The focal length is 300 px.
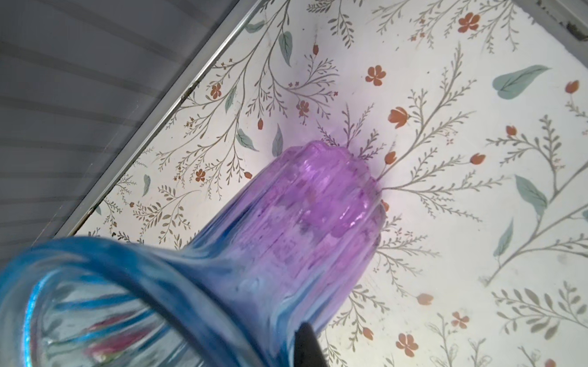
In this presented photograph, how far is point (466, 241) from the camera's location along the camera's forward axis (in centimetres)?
23.7

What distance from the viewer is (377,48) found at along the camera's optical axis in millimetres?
259

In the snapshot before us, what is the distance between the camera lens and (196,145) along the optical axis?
34.3cm

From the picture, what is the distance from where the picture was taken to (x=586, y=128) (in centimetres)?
20.7

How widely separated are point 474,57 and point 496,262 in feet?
0.47

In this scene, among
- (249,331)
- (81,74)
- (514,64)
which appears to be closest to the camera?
(249,331)

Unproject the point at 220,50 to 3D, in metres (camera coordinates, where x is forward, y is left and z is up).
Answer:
(0.329, 0.085, 0.142)

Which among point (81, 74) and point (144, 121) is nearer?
point (81, 74)

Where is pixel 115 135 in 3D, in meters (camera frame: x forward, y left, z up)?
(0.397, 0.249, 0.063)

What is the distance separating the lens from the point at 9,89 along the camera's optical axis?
0.861ft

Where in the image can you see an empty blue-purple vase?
[306, 224]

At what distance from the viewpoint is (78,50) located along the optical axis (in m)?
0.27

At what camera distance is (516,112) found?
0.22m

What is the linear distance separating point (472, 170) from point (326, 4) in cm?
18.7

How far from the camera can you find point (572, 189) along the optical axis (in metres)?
0.21

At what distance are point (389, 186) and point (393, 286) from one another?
7.9cm

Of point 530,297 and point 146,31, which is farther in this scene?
point 146,31

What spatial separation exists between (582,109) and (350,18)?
0.589ft
